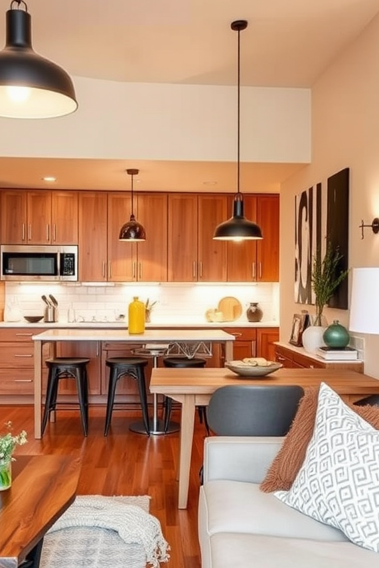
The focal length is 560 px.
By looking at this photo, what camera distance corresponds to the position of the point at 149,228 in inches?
253

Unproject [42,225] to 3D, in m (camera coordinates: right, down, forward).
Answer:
(-1.66, -0.65, 6.25)

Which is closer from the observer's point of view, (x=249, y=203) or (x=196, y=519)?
(x=196, y=519)

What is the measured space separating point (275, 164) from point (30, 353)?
311cm

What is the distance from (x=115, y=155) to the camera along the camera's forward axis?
481 centimetres

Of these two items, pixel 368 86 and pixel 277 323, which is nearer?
pixel 368 86

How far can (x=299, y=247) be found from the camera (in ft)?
16.5

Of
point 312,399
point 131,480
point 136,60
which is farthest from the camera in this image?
point 136,60

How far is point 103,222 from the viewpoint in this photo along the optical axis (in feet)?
20.9

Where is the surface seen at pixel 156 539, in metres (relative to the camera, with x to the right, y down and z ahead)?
(-0.16, 1.22, 2.62)

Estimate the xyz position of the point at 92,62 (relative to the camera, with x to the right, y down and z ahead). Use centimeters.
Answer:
(-76, -173, 438)

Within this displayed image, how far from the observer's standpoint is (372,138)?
3.53 meters

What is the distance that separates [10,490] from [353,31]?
3.44 meters

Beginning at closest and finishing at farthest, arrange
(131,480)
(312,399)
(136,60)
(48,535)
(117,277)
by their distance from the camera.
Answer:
(312,399)
(48,535)
(131,480)
(136,60)
(117,277)

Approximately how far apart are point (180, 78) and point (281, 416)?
3.12 meters

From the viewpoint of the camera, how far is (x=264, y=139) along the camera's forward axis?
194 inches

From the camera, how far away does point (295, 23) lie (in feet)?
11.9

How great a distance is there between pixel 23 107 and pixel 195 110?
2957 mm

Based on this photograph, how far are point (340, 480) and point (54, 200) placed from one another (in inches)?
203

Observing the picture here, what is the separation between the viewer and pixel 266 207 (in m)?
6.70

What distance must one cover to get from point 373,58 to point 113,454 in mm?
3230

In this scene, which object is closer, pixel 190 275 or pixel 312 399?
pixel 312 399

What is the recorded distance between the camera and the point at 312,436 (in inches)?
81.5
